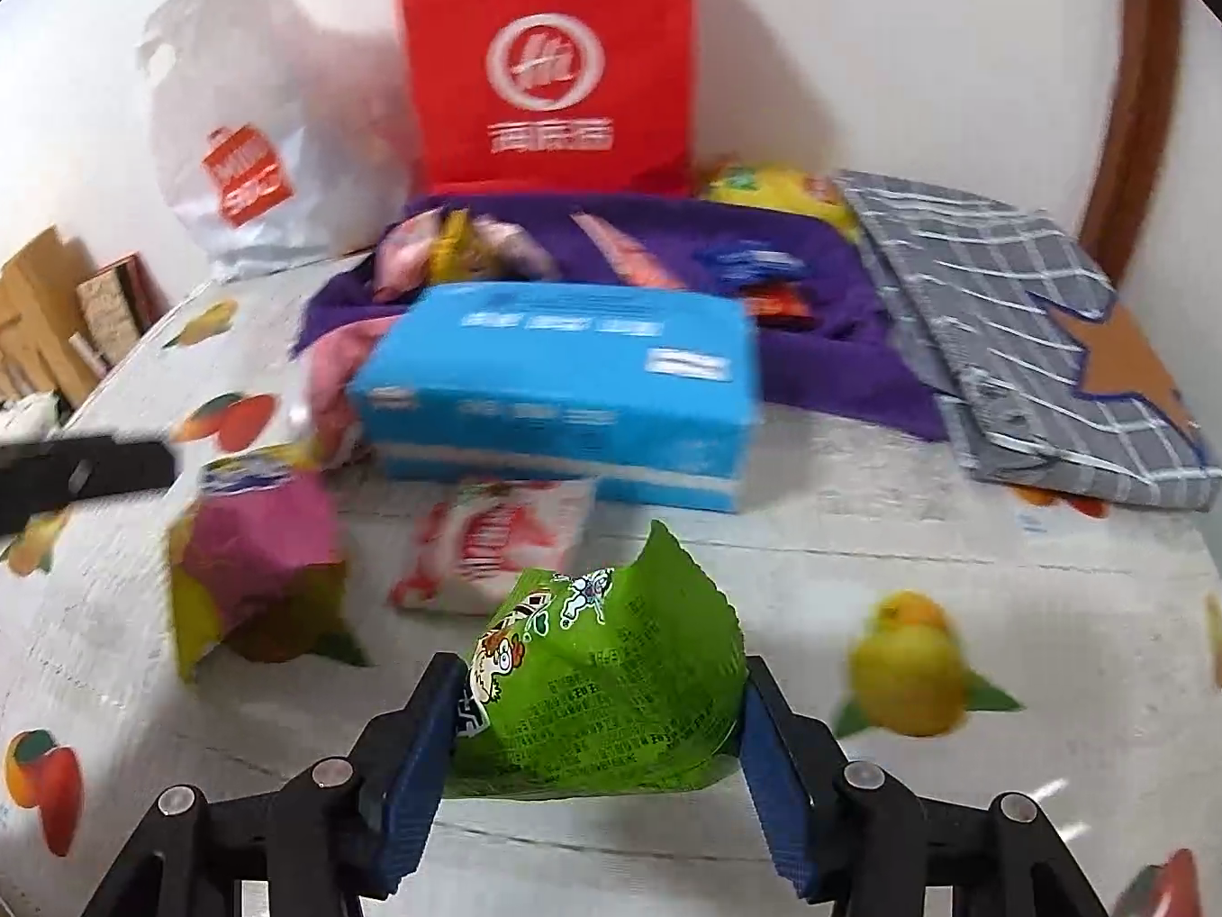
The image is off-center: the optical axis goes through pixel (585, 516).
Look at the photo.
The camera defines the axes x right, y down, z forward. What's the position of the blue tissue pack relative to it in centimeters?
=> -1.3, -4.8, 19.1
